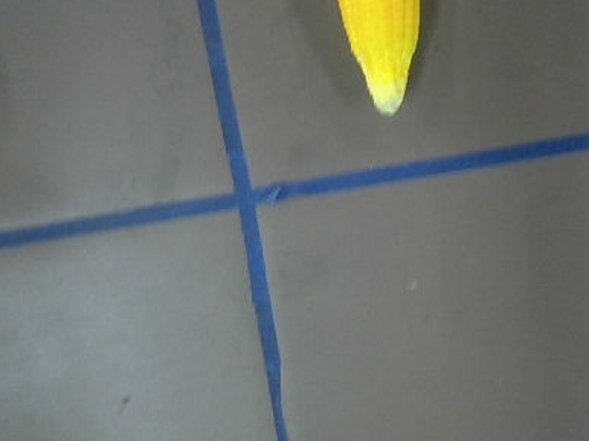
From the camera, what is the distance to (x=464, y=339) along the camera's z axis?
16.91 inches

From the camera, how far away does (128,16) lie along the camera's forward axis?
40.1cm

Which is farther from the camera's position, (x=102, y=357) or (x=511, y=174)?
(x=102, y=357)

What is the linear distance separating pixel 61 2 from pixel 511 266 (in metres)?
0.298

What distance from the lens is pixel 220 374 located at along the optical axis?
0.440 meters

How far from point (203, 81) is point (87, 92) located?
65 mm

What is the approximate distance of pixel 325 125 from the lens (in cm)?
40.8

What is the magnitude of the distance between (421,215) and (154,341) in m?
0.178

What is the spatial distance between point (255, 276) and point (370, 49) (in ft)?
0.492

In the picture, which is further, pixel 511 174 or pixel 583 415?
pixel 583 415

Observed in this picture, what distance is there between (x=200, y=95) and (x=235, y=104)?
0.020m

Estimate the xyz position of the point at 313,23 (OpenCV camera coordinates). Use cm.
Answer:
(1.1, -11.0, 39.8)

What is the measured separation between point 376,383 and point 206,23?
0.236m

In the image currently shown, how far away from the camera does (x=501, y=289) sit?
16.64 inches

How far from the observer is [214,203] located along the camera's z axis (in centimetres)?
41.9

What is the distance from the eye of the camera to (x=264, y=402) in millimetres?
442

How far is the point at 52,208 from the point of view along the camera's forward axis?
424mm

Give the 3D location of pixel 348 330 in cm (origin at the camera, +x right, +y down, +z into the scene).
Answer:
(3.3, 6.7, 43.1)

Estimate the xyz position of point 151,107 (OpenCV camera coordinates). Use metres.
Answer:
(-0.080, -0.064, 0.410)

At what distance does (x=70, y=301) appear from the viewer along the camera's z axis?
0.434 m
